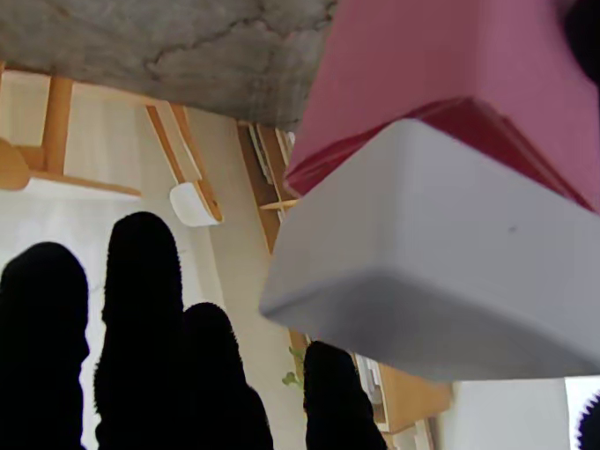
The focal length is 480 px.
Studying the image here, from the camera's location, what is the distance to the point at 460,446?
63.2cm

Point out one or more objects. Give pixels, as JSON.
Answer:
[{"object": "white box", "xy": [449, 263]}, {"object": "pink container", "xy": [458, 26]}]

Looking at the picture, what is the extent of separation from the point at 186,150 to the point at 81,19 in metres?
0.161

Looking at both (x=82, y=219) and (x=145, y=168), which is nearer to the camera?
(x=82, y=219)

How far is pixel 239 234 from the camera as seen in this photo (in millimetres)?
472

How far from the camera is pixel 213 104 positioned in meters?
0.512

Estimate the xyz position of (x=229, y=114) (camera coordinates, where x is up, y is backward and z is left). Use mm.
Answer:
(125, -540, 80)

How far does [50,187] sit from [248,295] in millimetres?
191

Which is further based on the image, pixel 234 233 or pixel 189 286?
pixel 234 233

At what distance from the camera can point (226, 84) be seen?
474 millimetres

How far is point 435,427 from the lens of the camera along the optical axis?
576 mm

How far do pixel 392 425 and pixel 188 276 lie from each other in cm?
25.9

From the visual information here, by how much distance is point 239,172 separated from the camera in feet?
1.697

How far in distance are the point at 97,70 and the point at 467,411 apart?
619mm

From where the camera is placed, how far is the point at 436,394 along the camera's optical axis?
22.05 inches

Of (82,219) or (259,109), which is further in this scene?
(259,109)

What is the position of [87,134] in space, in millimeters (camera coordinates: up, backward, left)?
(81, -420, 190)

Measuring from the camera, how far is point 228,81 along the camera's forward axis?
0.467 meters
